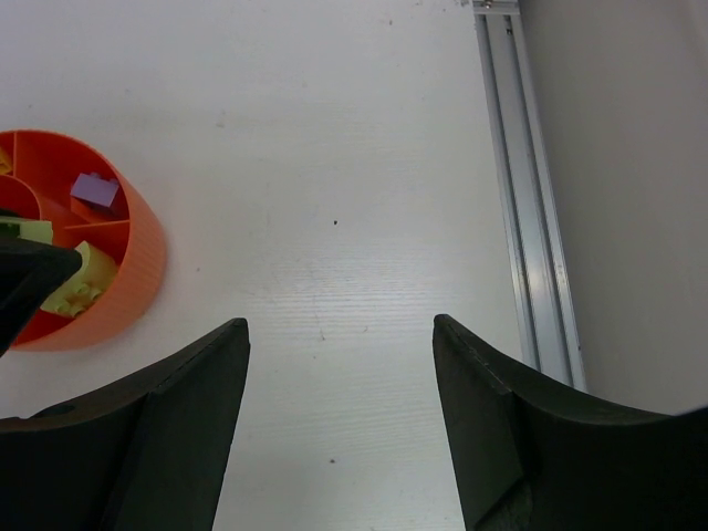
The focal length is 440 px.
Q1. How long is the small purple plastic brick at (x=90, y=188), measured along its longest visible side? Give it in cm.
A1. 3.2 cm.

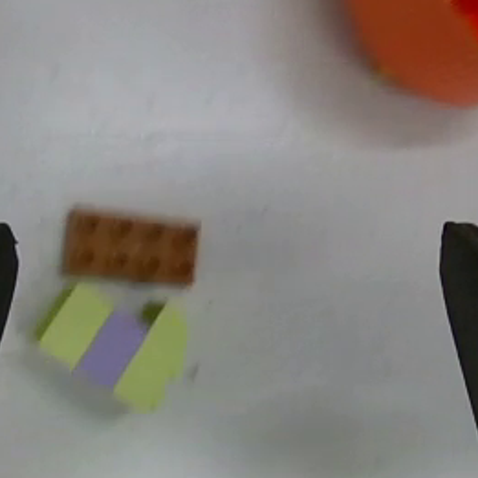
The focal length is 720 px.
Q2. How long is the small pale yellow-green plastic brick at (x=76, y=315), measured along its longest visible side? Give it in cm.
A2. 3.3 cm.

